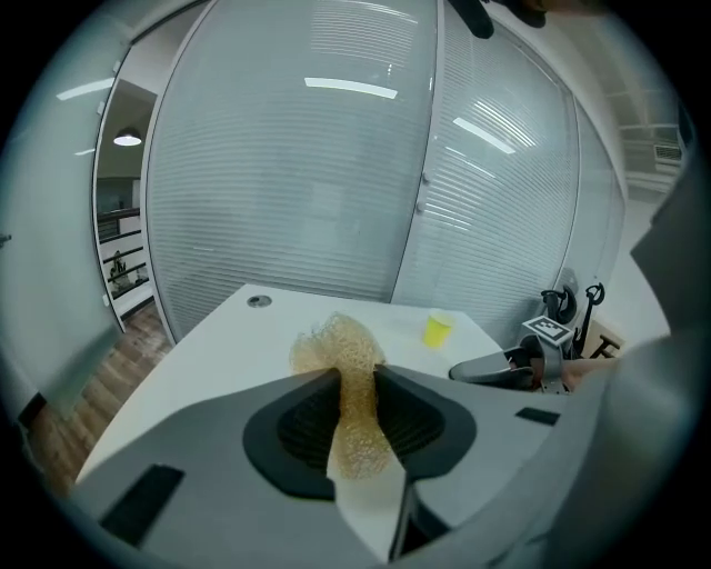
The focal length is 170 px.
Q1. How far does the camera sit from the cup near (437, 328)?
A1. 356 millimetres.

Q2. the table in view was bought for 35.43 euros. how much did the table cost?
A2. 35.43 euros

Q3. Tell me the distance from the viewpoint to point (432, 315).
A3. 374 millimetres.

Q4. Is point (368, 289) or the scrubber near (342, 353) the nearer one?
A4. The scrubber near (342, 353).

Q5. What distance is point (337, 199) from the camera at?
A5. 483 millimetres.

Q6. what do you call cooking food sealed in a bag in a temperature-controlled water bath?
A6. sous vide

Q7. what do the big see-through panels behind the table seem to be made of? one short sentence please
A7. they seem to be made of glass.

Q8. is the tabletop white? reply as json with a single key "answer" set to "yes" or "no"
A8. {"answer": "yes"}

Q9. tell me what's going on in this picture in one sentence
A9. a gripper is holding a tan, mesh-like sponge over a white table with a small yellow cup on it, in a room with big glass panels and a second gripper off to the right.

